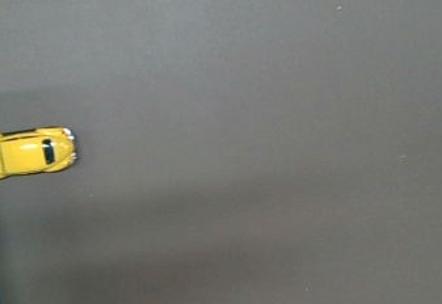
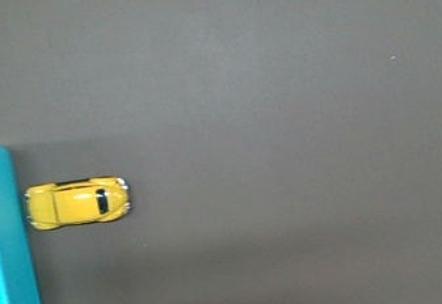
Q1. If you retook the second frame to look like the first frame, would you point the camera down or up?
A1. down

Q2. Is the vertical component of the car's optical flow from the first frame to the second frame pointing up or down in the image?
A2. down

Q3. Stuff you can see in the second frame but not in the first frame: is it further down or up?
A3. up

